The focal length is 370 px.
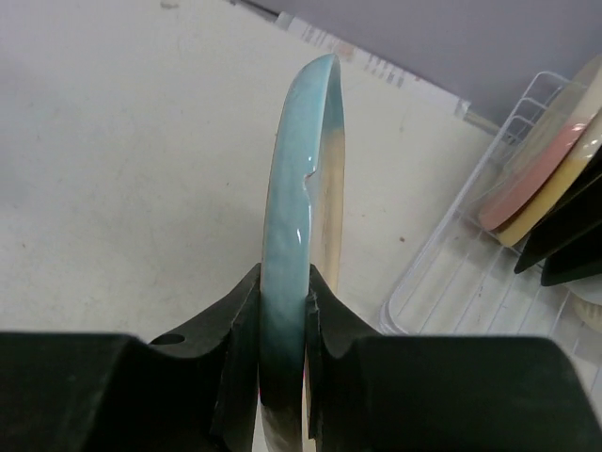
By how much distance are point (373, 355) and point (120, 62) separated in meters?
0.567

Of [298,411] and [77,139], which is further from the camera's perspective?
[77,139]

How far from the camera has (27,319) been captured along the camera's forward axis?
367mm

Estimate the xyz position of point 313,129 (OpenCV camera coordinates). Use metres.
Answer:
(0.004, -0.033, 0.120)

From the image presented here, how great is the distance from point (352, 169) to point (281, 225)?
1.260 feet

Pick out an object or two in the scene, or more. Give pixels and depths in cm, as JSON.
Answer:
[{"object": "blue-cream plate", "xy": [301, 160], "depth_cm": 11.4}, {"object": "pink plate", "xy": [536, 165], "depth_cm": 32.0}]

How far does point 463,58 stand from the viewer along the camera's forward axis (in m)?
0.508

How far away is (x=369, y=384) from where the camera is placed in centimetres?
3.2

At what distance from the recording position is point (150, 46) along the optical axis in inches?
19.75

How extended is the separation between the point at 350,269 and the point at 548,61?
1.201ft

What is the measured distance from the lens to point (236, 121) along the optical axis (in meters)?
0.478

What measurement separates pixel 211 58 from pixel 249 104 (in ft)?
0.298

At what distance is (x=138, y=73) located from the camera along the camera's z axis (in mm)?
484

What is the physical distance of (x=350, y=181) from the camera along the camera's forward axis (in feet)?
1.546

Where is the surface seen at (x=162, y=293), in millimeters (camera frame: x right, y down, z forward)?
(-149, 66, 393)

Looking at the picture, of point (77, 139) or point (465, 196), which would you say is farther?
point (465, 196)

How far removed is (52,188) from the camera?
0.415 metres

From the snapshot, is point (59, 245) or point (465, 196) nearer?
point (59, 245)
